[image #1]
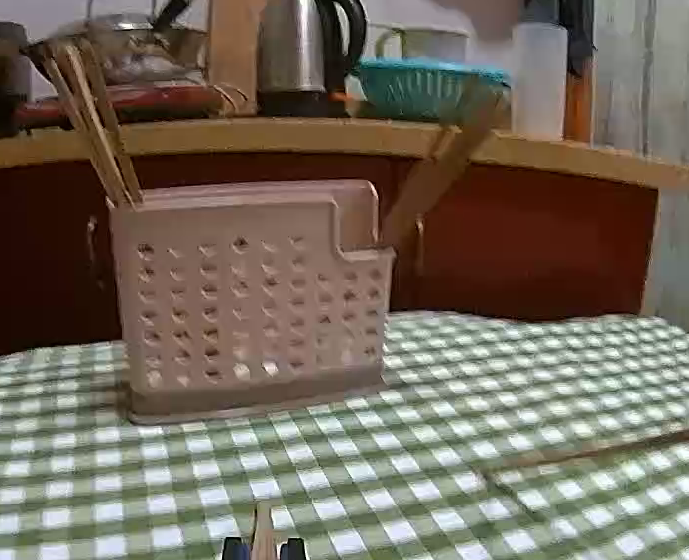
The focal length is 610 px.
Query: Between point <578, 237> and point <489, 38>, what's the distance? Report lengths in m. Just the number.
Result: 0.656
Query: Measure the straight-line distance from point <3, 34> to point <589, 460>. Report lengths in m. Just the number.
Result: 1.111
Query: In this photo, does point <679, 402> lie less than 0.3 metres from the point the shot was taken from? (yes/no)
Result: no
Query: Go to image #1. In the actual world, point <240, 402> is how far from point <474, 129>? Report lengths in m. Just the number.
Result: 0.238
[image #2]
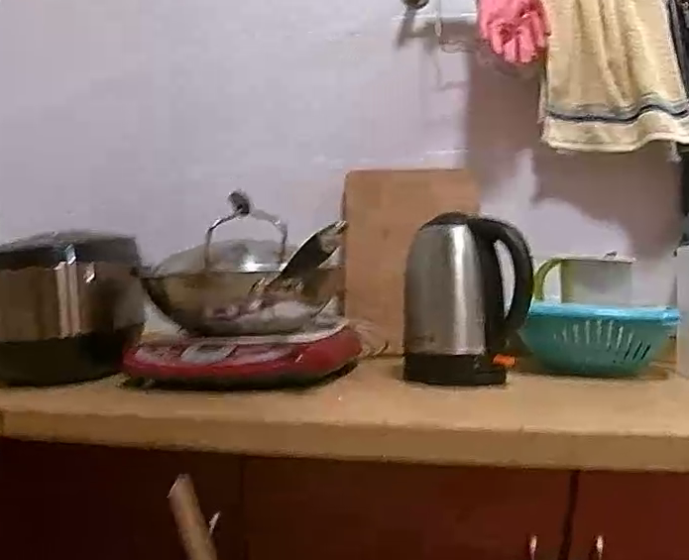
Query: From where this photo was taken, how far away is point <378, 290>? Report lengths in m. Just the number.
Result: 1.139
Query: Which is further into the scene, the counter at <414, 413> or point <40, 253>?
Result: point <40, 253>
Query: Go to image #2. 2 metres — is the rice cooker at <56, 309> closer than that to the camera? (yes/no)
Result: yes
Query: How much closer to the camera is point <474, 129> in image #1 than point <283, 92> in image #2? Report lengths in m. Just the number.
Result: 0.853
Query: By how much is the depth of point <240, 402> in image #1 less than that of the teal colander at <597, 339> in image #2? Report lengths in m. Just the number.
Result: 0.448
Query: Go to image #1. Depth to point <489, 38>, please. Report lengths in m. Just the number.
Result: 1.246
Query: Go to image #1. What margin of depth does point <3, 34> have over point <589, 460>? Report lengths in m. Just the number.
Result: 0.565
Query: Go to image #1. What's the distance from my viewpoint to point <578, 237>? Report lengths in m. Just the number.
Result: 0.788
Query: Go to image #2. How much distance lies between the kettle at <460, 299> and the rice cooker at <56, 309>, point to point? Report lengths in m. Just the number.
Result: 0.588
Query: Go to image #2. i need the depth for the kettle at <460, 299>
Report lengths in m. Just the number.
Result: 0.808
